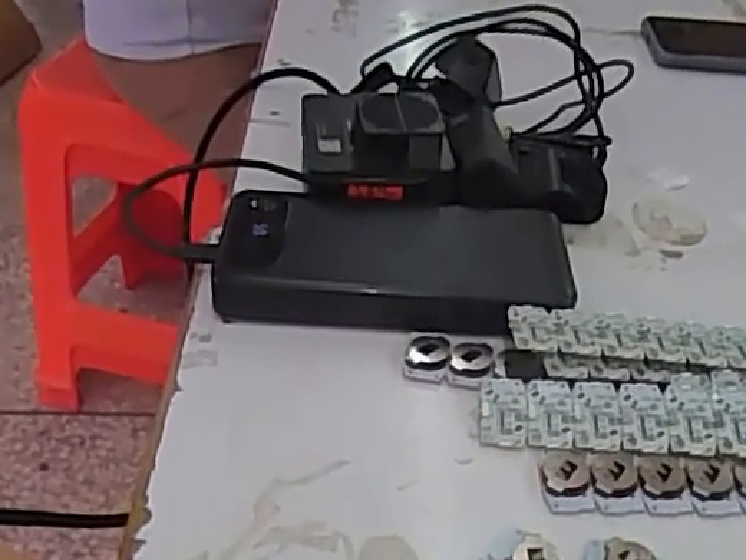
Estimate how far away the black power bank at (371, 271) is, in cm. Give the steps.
Opposite edges: (211, 261), (575, 284)
True span ≈ 16.4 cm
Span in pixels = √((575 - 211)² + (284 - 261)²) = 365 px
Focal length ≈ 900 px
Depth = focal length × true span / span in pixels = 900 × 16.4 / 365 = 40.4 cm
